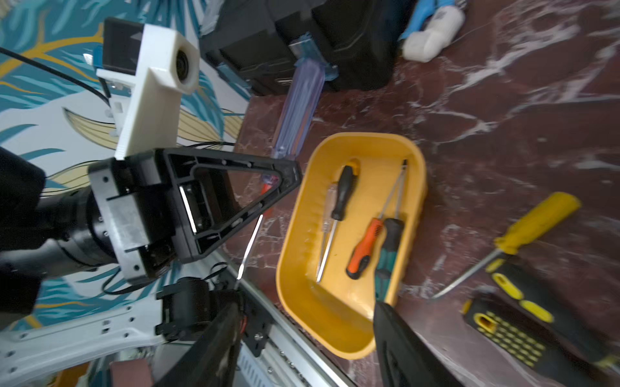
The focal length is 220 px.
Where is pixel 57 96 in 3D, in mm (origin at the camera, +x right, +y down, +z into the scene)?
(-488, -173, 430)

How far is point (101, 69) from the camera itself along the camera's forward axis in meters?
0.134

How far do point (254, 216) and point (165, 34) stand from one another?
11.8 centimetres

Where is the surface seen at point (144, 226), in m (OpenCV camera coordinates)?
(-0.084, 0.018, 0.115)

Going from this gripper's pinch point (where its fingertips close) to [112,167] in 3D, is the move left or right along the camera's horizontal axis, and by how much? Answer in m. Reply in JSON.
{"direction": "left", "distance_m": 0.099}

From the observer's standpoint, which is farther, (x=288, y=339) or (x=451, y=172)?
(x=288, y=339)

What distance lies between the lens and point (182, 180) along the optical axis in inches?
5.06

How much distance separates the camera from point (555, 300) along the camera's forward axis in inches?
7.25

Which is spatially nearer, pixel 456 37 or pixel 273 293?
pixel 456 37

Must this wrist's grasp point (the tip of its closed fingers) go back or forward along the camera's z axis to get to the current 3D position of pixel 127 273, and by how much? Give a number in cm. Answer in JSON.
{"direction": "forward", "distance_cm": 2.0}

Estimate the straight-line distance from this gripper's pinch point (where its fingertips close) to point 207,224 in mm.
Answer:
81

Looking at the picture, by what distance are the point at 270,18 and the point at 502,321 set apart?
1.337 ft

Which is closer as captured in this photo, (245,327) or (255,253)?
(245,327)

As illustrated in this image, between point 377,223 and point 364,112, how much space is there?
0.185 m

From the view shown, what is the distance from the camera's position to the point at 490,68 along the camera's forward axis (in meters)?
0.265

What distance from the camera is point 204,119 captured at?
629 mm

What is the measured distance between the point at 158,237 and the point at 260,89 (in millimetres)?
492

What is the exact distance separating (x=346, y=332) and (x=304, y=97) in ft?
0.874

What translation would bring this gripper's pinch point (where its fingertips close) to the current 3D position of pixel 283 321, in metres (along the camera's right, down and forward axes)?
(-0.038, 0.162, 0.284)

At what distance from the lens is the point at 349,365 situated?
0.293 metres

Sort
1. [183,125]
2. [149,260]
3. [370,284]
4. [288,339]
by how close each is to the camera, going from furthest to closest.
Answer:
[183,125]
[288,339]
[370,284]
[149,260]

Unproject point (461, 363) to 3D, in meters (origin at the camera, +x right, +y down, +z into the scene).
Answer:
(0.161, 0.167, 0.224)

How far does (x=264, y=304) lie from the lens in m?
0.413

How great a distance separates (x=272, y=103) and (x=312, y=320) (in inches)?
18.38

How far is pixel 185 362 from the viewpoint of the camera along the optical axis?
0.062 meters

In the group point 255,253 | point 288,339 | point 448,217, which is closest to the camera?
point 448,217

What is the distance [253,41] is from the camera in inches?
13.81
